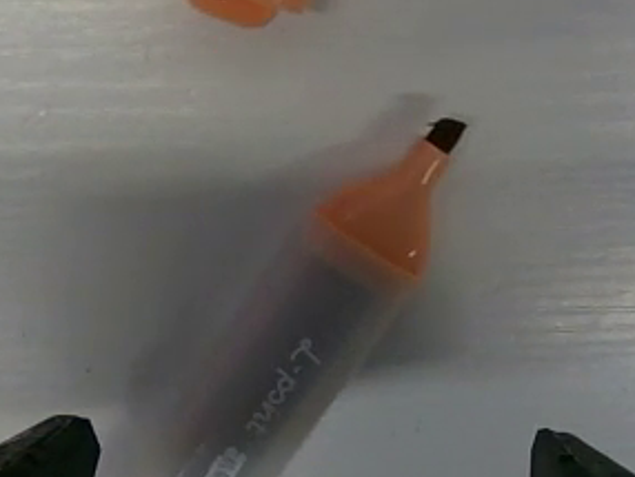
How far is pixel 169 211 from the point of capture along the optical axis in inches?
6.24

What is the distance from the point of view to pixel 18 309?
0.162m

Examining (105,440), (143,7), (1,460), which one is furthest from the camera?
(105,440)

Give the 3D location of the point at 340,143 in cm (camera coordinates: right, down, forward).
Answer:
(0.4, -1.6, 15.7)

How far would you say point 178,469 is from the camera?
16.5 centimetres

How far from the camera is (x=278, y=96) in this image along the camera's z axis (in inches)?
6.07

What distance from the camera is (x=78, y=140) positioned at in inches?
6.07

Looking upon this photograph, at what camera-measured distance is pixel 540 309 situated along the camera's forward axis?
0.169m

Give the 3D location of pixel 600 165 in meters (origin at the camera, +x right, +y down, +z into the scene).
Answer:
(0.052, -0.013, 0.161)

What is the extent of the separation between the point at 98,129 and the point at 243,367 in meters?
0.049

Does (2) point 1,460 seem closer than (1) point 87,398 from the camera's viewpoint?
Yes

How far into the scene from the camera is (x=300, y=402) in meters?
0.160

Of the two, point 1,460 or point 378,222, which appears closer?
point 1,460

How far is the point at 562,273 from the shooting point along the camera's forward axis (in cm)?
16.7

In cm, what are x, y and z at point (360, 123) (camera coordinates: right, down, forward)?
(0.8, -2.0, 15.6)

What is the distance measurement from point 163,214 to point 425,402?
63 millimetres

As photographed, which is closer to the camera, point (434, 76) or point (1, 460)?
point (1, 460)

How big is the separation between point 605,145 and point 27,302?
0.359ft

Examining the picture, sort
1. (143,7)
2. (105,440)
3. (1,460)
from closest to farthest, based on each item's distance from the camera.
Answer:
1. (1,460)
2. (143,7)
3. (105,440)

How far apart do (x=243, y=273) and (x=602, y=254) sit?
2.69 inches

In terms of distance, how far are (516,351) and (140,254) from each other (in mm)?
75

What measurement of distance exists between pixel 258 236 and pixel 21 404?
0.188ft

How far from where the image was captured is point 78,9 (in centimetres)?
14.8
